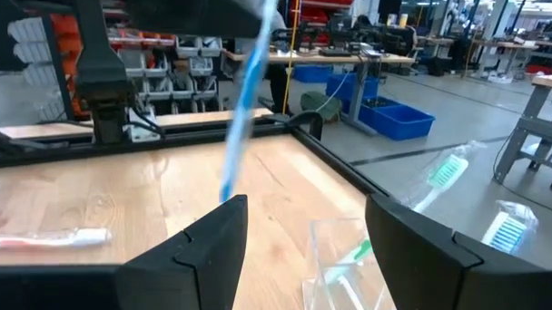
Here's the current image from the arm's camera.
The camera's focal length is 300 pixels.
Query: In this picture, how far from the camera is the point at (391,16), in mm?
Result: approximately 4646 mm
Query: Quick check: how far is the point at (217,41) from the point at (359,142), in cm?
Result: approximately 156.3 cm
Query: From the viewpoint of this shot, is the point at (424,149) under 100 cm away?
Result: nope
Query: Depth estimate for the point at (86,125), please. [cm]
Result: approximately 58.8 cm
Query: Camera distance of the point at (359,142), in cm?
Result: approximately 277.6 cm
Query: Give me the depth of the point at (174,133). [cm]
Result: approximately 60.1 cm
